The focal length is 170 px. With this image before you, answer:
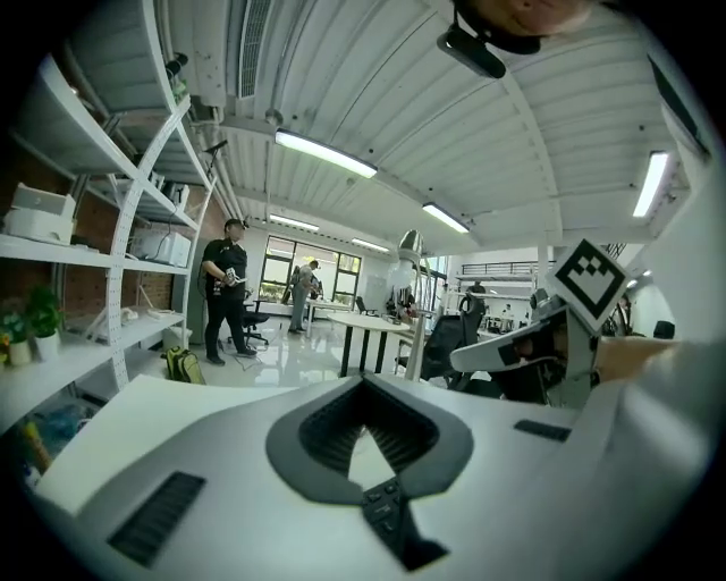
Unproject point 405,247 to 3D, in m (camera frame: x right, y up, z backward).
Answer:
(0.090, 0.092, -0.354)

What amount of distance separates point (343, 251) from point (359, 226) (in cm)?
104.9

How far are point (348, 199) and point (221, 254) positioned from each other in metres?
2.76

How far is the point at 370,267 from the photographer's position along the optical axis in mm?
5641

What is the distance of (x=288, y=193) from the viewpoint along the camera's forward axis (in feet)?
11.00

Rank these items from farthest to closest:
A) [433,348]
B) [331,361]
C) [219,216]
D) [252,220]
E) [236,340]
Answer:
[252,220], [219,216], [331,361], [236,340], [433,348]

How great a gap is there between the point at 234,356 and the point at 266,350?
22.03 inches

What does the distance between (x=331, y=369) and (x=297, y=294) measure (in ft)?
7.07

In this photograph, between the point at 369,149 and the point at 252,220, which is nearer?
the point at 369,149

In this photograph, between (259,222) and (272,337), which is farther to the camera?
(259,222)

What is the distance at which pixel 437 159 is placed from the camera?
76.37 inches

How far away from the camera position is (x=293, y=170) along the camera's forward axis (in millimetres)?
2552

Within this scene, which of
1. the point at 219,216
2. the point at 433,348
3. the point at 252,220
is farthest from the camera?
the point at 252,220

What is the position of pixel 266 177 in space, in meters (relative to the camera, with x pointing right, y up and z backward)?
(-1.908, 2.216, -2.706)

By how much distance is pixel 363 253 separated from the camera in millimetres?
5566

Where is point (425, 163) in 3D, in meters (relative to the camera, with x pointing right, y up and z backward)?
(0.912, 1.865, -2.085)

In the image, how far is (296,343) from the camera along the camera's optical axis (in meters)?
3.04

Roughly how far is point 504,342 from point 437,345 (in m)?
1.47

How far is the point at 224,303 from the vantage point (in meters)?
1.64

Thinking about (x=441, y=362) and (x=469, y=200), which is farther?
(x=469, y=200)

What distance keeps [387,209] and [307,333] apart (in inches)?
130.71

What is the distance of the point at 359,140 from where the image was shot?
182.5 cm

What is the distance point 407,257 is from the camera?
35.7 cm
